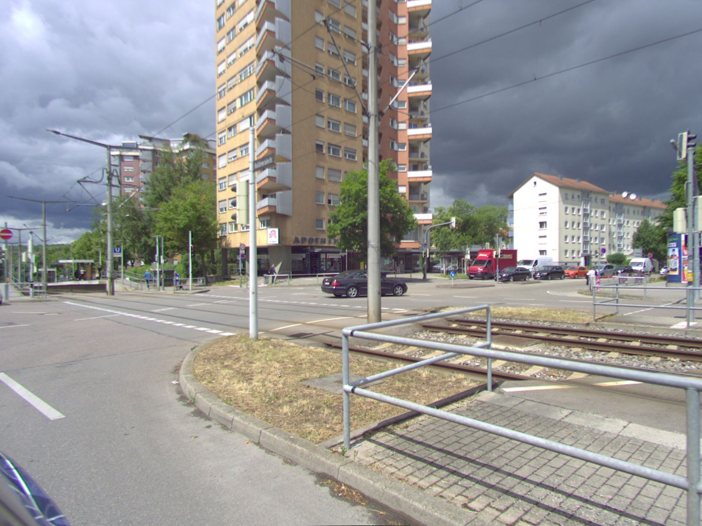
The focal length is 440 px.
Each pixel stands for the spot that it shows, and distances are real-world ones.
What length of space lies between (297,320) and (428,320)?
12.1 feet

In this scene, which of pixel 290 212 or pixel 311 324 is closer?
pixel 311 324

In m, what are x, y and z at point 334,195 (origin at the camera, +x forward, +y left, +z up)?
(49.64, 1.88, 7.47)

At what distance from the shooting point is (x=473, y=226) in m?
68.1

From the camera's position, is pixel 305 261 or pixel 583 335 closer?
pixel 583 335

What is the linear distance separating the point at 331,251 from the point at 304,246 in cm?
308

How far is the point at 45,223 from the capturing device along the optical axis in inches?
1944

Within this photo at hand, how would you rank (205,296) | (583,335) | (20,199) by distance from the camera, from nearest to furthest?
(583,335) < (205,296) < (20,199)

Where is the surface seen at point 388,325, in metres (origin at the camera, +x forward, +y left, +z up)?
(10.90, -0.95, -1.52)

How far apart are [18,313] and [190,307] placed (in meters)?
5.99

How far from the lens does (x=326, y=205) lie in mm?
48772

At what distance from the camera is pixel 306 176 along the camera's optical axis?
4684cm

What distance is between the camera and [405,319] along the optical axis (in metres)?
12.6

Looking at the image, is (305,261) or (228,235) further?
(228,235)

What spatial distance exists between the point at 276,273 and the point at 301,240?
426 centimetres

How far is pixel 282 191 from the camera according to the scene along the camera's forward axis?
46319 millimetres

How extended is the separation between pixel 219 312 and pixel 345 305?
489 cm

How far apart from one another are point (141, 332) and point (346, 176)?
3250 centimetres

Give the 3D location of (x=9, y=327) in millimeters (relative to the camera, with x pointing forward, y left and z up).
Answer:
(12130, 9162, -1696)

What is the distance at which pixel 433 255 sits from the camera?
165ft

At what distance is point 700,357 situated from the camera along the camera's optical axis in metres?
7.14

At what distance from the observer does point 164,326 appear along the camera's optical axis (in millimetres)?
11761

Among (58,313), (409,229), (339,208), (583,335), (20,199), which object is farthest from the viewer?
(20,199)
